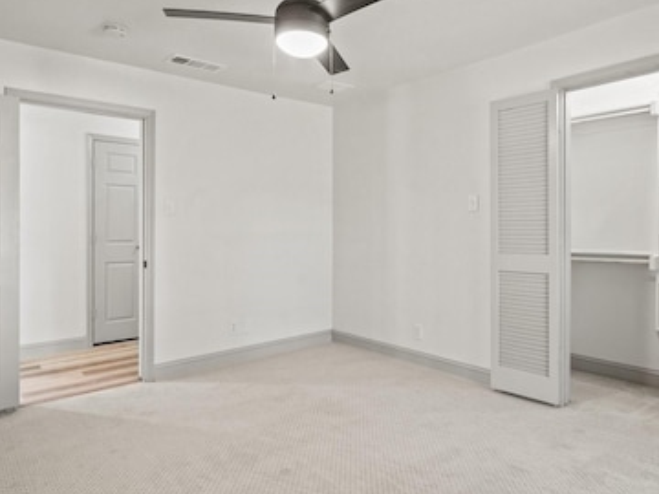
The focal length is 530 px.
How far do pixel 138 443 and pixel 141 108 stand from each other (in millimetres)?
2620

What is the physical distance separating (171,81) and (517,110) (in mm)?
2850

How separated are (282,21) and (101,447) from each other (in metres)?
2.54

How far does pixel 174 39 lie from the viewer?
143 inches

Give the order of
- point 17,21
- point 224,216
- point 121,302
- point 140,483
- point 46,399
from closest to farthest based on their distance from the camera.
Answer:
point 140,483 < point 17,21 < point 46,399 < point 224,216 < point 121,302

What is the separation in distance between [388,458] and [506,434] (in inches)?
32.2

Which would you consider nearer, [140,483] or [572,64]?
[140,483]

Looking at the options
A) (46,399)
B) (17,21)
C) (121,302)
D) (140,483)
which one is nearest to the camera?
(140,483)

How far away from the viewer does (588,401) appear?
3812 millimetres

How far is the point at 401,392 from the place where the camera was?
4.03m

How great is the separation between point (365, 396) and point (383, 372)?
656mm

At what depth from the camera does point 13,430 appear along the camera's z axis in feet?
11.0

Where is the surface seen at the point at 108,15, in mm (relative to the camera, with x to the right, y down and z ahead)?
(-1360, -1432, 3239)

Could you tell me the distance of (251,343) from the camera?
5.12m

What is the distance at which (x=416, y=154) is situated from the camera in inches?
189

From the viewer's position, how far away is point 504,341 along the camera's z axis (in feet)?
13.1

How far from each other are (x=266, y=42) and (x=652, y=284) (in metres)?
3.52

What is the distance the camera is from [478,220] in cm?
428

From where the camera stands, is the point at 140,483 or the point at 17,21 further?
the point at 17,21

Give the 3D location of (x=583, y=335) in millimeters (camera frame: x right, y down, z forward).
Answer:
(2235, 777, 4651)

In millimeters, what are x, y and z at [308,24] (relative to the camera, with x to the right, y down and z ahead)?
(-93, -991, 2322)

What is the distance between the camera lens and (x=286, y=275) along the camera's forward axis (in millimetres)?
5385

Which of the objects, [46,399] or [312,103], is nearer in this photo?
[46,399]
